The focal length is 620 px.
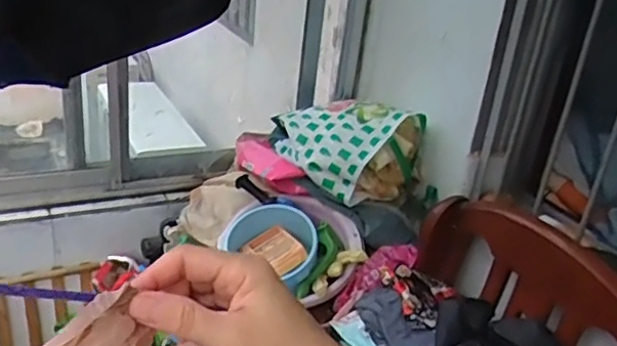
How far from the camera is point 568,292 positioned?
115.6cm

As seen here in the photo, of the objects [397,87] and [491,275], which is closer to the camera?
[491,275]

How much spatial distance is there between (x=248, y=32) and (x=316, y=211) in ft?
4.054

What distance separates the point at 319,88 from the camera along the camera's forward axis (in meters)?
1.887

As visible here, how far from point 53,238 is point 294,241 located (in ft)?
2.073

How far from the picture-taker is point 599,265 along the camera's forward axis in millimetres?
1134

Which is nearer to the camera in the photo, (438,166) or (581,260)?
(581,260)

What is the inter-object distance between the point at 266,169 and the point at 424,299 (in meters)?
0.504

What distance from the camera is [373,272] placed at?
1433mm

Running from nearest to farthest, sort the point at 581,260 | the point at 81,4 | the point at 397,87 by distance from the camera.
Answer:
the point at 81,4, the point at 581,260, the point at 397,87

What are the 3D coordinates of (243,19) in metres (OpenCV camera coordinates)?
(-0.267, -0.628, 2.528)

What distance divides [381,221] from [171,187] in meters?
0.576

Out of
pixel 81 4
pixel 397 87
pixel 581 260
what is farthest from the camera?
pixel 397 87

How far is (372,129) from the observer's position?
4.859 ft

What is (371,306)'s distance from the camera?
135.1 cm

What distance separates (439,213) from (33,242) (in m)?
1.004

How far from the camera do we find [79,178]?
5.141 feet

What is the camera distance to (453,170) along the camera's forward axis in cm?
148.6

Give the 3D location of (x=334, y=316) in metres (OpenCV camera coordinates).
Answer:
(0.059, 0.326, 1.397)

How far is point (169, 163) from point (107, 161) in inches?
6.53

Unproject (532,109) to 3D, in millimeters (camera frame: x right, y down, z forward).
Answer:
(498, -143, 1374)

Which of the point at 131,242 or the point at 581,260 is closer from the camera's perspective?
the point at 581,260

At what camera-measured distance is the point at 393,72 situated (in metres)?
1.643
